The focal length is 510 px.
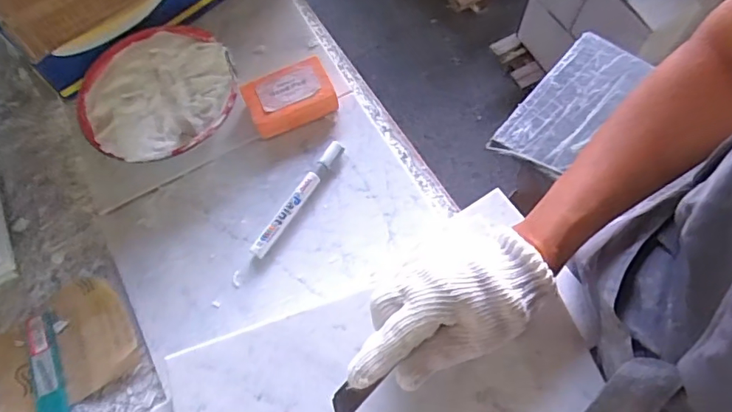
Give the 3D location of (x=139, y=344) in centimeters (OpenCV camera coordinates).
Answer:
(-21.5, 13.2, 48.4)

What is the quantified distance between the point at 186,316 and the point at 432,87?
1215 millimetres

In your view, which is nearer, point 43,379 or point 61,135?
point 43,379

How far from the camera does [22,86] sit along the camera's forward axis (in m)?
0.633

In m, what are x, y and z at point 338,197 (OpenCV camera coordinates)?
(-0.029, -0.009, 0.526)

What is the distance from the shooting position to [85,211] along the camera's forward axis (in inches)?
21.85

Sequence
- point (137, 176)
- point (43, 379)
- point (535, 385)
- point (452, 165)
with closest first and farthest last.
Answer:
point (535, 385), point (43, 379), point (137, 176), point (452, 165)

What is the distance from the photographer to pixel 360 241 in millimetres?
507

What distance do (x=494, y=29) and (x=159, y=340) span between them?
1.438 m

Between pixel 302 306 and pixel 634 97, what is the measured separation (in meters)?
0.328

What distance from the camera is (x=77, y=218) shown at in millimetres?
552

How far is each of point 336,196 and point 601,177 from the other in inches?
10.26

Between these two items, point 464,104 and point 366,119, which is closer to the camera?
point 366,119

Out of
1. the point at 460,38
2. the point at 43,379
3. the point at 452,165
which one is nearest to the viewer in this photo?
the point at 43,379

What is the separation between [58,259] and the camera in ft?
1.764

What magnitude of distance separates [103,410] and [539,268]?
0.408 metres

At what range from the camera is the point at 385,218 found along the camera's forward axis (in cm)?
51.3

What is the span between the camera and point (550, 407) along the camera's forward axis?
364 mm

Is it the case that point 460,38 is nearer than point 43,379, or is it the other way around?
point 43,379

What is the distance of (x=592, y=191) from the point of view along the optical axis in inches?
13.94

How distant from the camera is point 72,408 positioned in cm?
47.0

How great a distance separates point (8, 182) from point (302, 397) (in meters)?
0.447

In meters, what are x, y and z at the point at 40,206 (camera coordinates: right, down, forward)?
(-0.361, 0.000, 0.563)
